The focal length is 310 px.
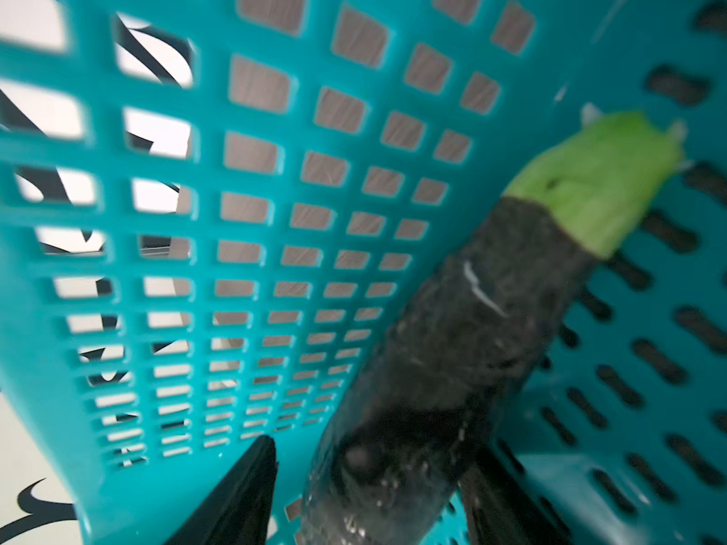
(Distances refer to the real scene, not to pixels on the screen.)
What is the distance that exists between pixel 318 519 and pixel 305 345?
43 millimetres

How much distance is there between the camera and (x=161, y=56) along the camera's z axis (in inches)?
11.25

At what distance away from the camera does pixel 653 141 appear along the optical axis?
5.1 cm

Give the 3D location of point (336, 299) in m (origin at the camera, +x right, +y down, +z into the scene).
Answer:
(-0.008, 0.007, 0.089)

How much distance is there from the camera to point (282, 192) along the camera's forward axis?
0.206 feet

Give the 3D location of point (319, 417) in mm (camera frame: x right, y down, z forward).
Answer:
(-19, 59, 134)

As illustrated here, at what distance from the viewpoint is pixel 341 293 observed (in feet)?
0.287

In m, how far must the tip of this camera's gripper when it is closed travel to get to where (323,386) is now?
0.032

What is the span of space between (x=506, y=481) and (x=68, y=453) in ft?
0.421

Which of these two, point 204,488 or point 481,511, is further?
point 204,488

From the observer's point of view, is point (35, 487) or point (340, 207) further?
point (35, 487)

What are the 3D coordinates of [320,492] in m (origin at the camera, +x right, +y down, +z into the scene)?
(-0.011, 0.053, 0.079)

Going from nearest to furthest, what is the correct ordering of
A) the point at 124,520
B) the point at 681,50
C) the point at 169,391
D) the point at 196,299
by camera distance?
1. the point at 681,50
2. the point at 196,299
3. the point at 169,391
4. the point at 124,520

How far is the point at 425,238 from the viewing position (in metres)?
0.083

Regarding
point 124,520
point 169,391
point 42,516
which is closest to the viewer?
point 169,391

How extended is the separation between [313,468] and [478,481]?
0.150ft

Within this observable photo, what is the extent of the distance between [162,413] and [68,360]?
3.4 centimetres

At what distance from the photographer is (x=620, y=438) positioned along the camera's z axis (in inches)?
2.46

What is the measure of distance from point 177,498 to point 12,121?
0.385 metres

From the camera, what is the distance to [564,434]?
0.072 m

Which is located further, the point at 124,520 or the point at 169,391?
the point at 124,520

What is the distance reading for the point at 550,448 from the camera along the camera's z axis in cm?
7.5

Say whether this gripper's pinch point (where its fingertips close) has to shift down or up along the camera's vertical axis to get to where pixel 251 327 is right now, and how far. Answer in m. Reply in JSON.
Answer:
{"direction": "up", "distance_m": 0.037}

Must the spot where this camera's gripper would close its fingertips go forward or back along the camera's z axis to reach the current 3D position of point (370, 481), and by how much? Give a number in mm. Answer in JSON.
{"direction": "back", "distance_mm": 26}

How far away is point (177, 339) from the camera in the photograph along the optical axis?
8.0cm

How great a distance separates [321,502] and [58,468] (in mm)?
88

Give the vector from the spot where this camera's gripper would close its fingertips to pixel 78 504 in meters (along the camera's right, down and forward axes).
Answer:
(-0.107, 0.028, 0.019)
